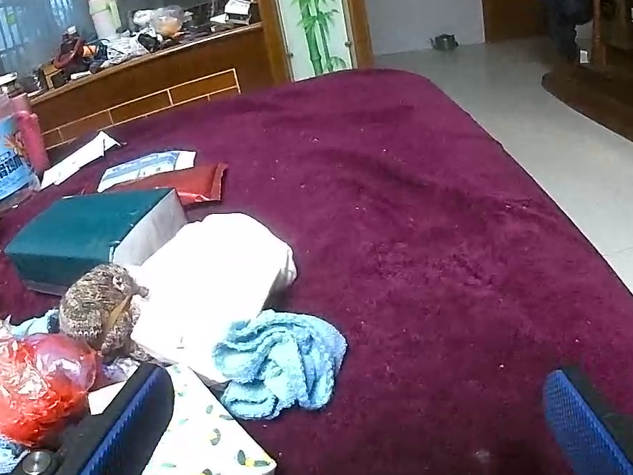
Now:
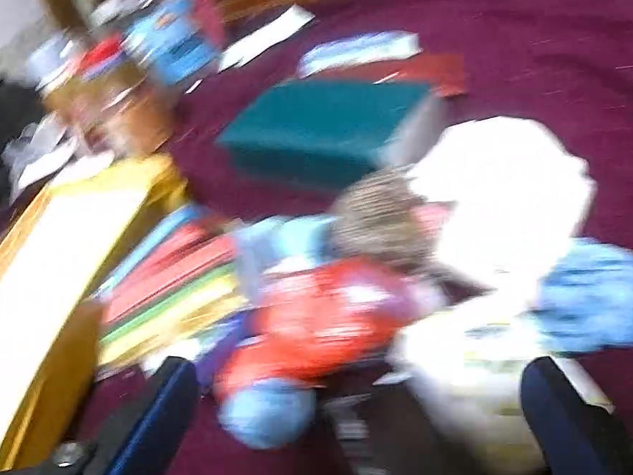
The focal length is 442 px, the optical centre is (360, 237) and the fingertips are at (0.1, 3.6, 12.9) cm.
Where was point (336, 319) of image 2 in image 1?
[26, 381]
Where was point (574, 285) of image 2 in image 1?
[242, 353]
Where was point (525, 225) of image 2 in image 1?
[208, 304]
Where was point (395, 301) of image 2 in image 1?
[77, 369]
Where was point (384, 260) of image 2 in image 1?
[90, 343]
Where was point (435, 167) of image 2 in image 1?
[156, 262]
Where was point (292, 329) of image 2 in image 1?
out of view
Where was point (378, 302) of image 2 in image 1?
[55, 368]
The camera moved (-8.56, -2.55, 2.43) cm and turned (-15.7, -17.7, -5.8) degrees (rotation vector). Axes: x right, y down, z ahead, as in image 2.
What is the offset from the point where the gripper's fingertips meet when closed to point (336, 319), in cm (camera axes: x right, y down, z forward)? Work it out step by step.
In image 1: (26, 381)
Lens distortion: too large to triangulate
Estimated depth ≈ 16.1 cm
Right of the camera = (x - centre x) · depth / focal length = (336 - 360) · 16.1 / 442 = -0.9 cm
Down from the camera = (y - centre y) · depth / focal length = (319 - 237) · 16.1 / 442 = 3.0 cm
From the fingertips = (right, down, depth) - fingertips = (-0.9, 3.0, 16.1) - (0.1, 3.6, 12.9) = (-1.0, -0.6, 3.2) cm
Between the fingers? no
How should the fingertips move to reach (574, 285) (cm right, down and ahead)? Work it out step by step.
In image 1: (242, 353)
Lens distortion: too large to triangulate
Estimated depth ≈ 17.3 cm
Right of the camera ≈ 9.2 cm
Down from the camera ≈ 2.1 cm
From the fingertips = (right, down, depth) - fingertips = (9.2, 2.1, 17.3) - (0.1, 3.6, 12.9) = (9.1, -1.5, 4.4) cm
Between the fingers? no
